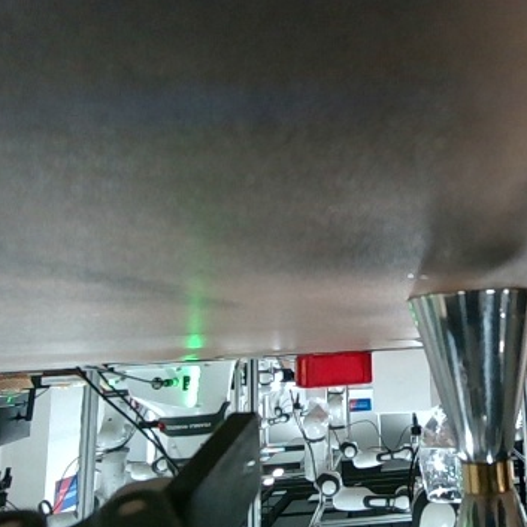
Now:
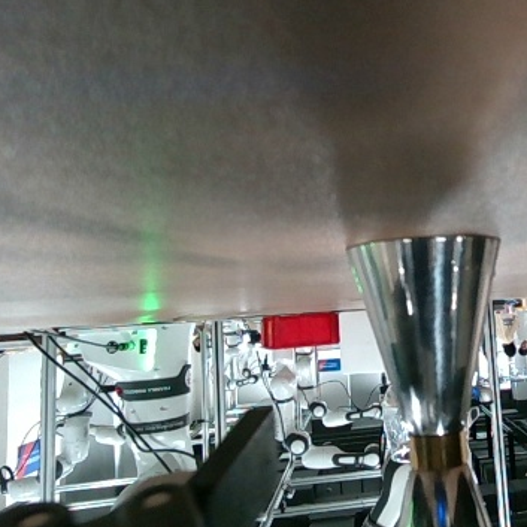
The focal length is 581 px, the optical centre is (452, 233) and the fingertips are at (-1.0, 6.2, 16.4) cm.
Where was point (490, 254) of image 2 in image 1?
out of view
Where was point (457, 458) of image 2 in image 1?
[504, 484]
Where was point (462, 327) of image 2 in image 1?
[508, 368]
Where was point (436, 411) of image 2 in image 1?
[486, 441]
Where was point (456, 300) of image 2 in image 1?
[503, 345]
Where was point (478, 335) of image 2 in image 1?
[522, 375]
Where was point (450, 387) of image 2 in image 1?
[498, 421]
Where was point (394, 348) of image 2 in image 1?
[450, 386]
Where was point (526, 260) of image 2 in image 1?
out of view
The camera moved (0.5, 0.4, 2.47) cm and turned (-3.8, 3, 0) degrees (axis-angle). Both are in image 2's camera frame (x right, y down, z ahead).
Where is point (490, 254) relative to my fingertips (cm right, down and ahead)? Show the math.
Match in image 1: out of view, so can't triangulate
Depth: about 15.1 cm
Right of the camera = (x - centre x) * depth / focal length = (490 - 452) * 15.1 / 581 = 1.0 cm
Down from the camera = (y - centre y) * depth / focal length = (254 - 233) * 15.1 / 581 = 0.5 cm
From the fingertips = (right, down, depth) - fingertips = (1.0, 0.5, 15.1) - (-1.0, 6.2, 16.4) = (2.0, -5.7, -1.3) cm
If I closed now, would that point be between the fingertips? no
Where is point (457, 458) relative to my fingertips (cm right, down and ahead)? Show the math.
Match in image 1: (504, 484)
Lens distortion: small
Without the rotation = (504, 484) rotated by (3.8, -3, 0) degrees = (472, 439)
Disparity in y = 439 - 458 = -19 px
Pixels from centre = 439 - 233 = 206 px
Depth = (focal length * move down - pixels from centre * move ahead) / disparity = (581 * 0.4 - 206 * 2.47) / (-19) = (232.4 - 508.82) / (-19) = -276.42 / (-19) = 14.5 cm
Right of the camera = (x - centre x) * depth / focal length = (457 - 452) * 14.5 / 581 = 0.1 cm
Down from the camera = (y - centre y) * depth / focal length = (458 - 233) * 14.5 / 581 = 5.6 cm
From the fingertips = (right, down, depth) - fingertips = (0.1, 5.6, 14.5) - (-1.0, 6.2, 16.4) = (1.1, -0.6, -1.9) cm
If I closed now, would that point be between the fingertips? yes
